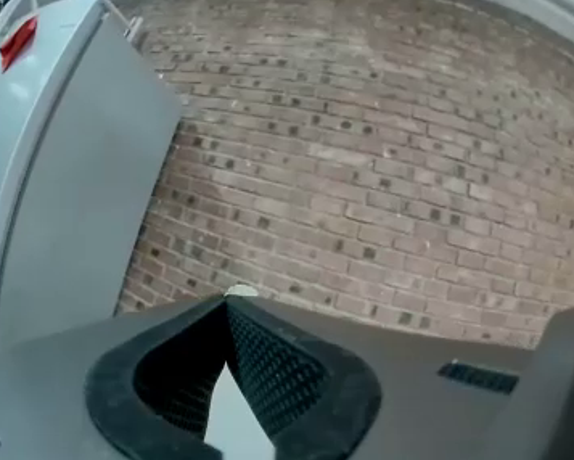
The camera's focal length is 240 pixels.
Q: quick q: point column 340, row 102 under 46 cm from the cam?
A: No
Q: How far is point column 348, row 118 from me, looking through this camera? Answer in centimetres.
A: Approx. 83.2 cm
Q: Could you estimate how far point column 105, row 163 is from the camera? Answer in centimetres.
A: Approx. 51.1 cm
